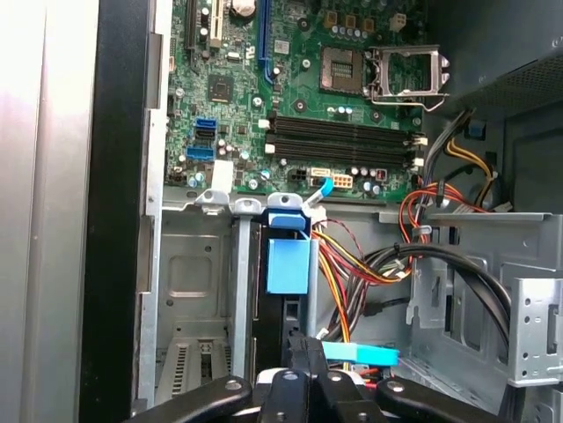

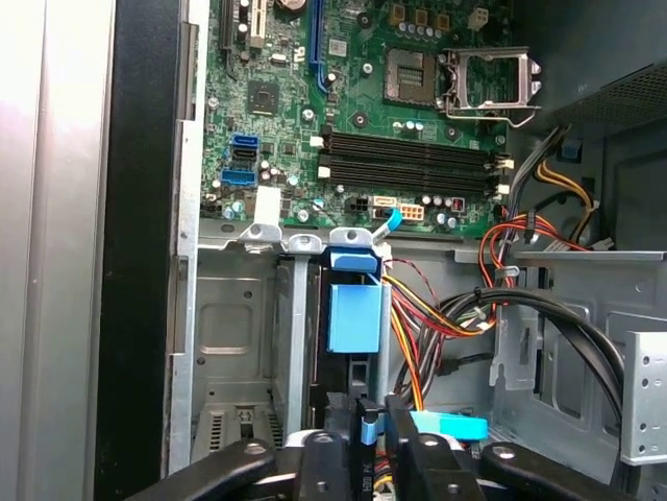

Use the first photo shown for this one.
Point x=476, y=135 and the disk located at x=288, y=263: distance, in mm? A straight line from point x=476, y=135 to the disk located at x=288, y=263 would be 300 mm long.
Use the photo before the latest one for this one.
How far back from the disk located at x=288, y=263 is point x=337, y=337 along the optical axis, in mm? How much farther point x=337, y=337 is than the disk located at x=288, y=263 from the camera: 93 mm.
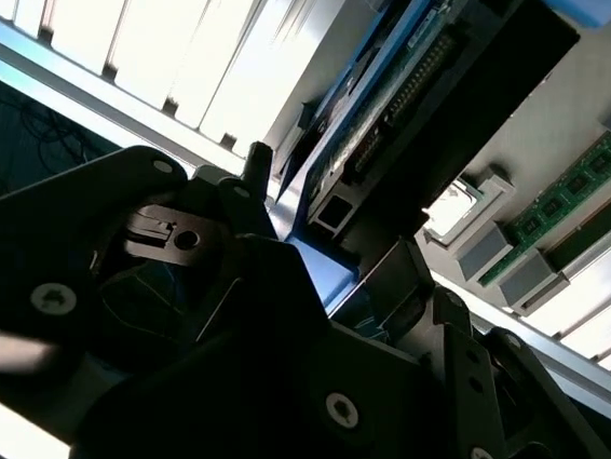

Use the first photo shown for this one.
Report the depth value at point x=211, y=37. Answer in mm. Point x=211, y=37 has a depth from the camera of 280 mm.
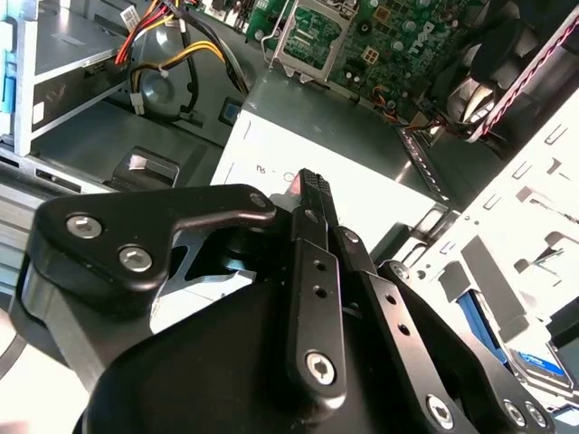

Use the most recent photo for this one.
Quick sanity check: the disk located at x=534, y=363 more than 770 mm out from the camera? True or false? False
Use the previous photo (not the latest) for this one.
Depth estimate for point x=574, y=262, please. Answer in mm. From where the picture was taken, point x=574, y=262 is about 290 mm away.
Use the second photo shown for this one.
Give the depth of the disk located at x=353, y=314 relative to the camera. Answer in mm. Along the camera's viewing axis, the disk located at x=353, y=314 is 157 mm out.
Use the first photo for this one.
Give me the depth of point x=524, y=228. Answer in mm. From where the picture was taken, point x=524, y=228 is about 224 mm away.
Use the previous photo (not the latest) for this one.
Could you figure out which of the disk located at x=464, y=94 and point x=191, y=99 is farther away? Comparing how far the disk located at x=464, y=94 and point x=191, y=99 are from the camera, the farther is point x=191, y=99.
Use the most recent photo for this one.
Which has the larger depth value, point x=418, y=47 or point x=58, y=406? Of point x=418, y=47 and point x=58, y=406, the one with the larger depth is point x=58, y=406.
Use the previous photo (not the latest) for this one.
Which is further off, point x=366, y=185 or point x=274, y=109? Of point x=366, y=185 and point x=274, y=109, the one with the larger depth is point x=274, y=109.
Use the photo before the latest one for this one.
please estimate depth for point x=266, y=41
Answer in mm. Looking through the camera, point x=266, y=41 is about 231 mm away.
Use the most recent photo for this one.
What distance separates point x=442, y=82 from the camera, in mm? From the lens, point x=442, y=82 is about 254 mm away.
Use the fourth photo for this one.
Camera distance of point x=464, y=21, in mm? By my estimate, point x=464, y=21 is 279 mm from the camera.
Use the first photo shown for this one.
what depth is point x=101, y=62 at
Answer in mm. The photo places point x=101, y=62 at a depth of 133 mm.
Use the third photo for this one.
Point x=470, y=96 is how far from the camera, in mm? The range from the camera to point x=470, y=96 is 88 mm.
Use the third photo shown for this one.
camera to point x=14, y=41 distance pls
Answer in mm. From the lens, point x=14, y=41 is about 239 mm away.
